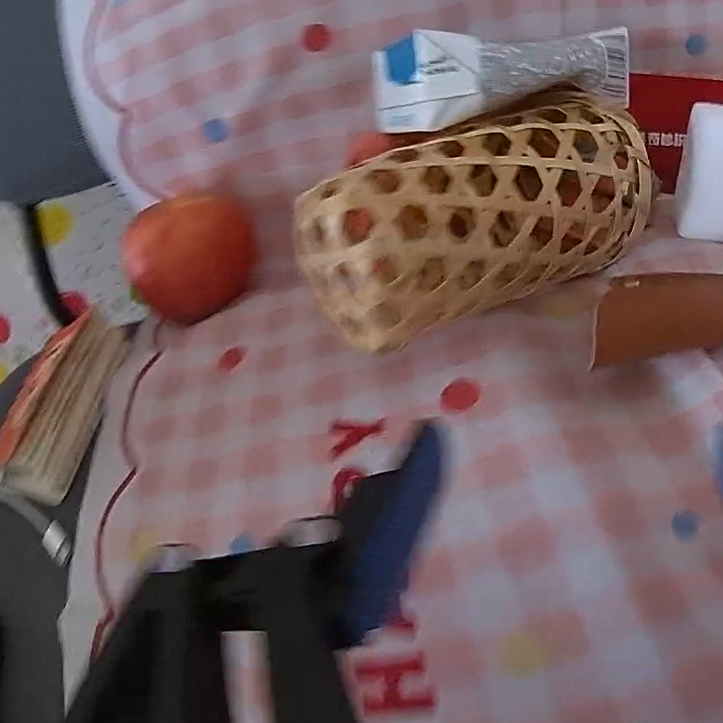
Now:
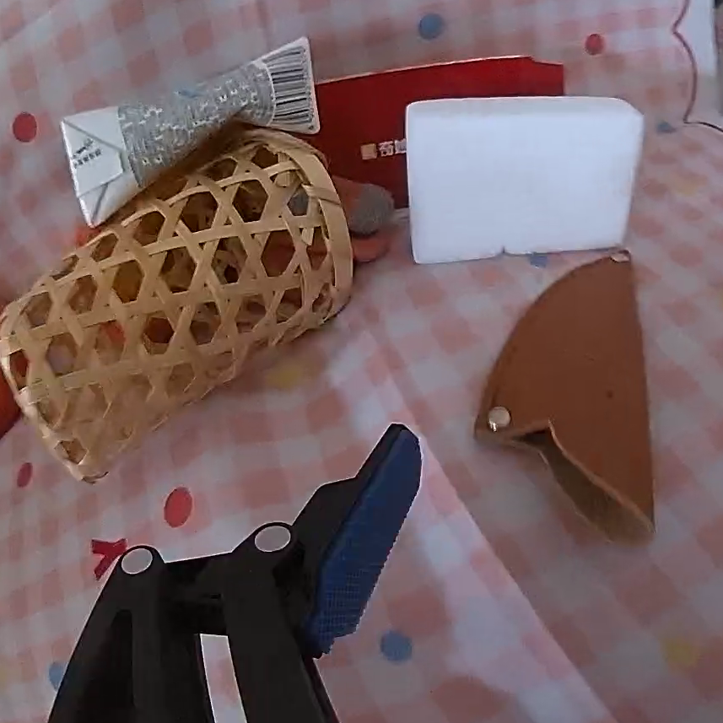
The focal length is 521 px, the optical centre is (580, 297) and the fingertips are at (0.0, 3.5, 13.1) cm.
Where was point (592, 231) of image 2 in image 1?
out of view
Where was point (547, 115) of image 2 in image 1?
out of view
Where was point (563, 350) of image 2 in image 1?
out of view
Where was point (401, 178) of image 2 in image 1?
[669, 166]
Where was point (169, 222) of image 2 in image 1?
[518, 144]
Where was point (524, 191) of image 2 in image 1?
out of view
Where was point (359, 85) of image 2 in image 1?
[641, 80]
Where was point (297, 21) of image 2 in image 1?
[592, 13]
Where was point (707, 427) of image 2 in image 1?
out of view
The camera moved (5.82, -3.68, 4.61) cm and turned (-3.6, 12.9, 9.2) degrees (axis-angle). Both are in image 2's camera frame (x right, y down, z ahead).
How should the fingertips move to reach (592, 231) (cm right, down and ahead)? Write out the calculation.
Same point in image 1: out of view, so can't triangulate
Estimated depth ≈ 24.3 cm
Right of the camera = (x - centre x) · depth / focal length = (592 - 580) · 24.3 / 521 = 0.6 cm
Down from the camera = (y - centre y) · depth / focal length = (231 - 297) · 24.3 / 521 = -3.1 cm
Offset = (right, down, depth) - fingertips = (0.6, -3.1, 24.3) - (0.0, 3.5, 13.1) = (0.6, -6.6, 11.2) cm
Between the fingers? no
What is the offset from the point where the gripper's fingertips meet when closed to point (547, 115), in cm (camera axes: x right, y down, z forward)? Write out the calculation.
Same point in image 1: out of view, so can't triangulate
Estimated depth ≈ 20.4 cm
Right of the camera ≈ -1.3 cm
Down from the camera ≈ -7.5 cm
Offset = (right, down, depth) - fingertips = (-1.3, -7.5, 20.4) - (0.0, 3.5, 13.1) = (-1.3, -11.0, 7.3) cm
Between the fingers? no
